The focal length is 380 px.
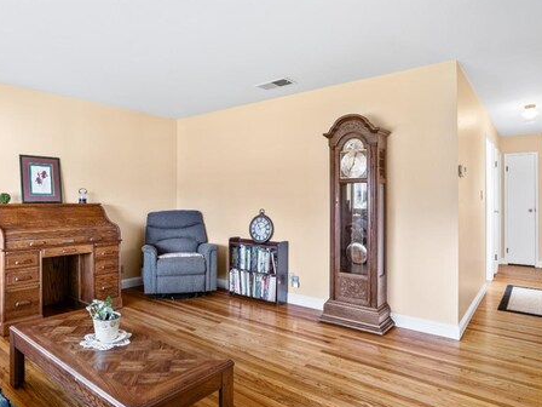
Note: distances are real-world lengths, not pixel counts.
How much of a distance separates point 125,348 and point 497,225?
21.8ft

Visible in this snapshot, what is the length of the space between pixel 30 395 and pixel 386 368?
7.55 feet

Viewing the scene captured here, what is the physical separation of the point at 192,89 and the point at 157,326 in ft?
7.99

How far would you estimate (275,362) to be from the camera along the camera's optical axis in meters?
2.74

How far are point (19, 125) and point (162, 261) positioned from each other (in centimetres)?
208

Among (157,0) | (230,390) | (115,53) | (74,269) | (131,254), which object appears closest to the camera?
(230,390)

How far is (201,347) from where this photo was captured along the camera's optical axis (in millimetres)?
2956

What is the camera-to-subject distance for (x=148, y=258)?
4.18 m

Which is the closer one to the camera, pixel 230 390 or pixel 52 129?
pixel 230 390

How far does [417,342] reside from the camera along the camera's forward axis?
3270 mm

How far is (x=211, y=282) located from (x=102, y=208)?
151 cm

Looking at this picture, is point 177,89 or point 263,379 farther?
point 177,89

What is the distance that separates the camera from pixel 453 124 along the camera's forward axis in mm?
3377

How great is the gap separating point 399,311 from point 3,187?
406cm

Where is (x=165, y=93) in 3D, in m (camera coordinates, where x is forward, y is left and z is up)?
(4.11, 1.18, 1.22)

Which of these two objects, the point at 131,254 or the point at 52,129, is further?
the point at 131,254

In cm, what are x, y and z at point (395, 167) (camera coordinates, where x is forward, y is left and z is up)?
(366, -113, 33)

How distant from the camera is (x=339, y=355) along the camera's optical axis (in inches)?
115

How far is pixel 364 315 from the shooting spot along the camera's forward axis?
348 cm

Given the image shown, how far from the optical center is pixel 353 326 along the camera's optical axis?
349 centimetres

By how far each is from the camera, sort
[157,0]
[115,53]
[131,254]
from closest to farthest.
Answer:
[157,0], [115,53], [131,254]

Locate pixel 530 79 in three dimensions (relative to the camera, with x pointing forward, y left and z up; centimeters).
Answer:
(391, -243, 118)

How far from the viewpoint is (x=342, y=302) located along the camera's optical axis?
3.63 metres
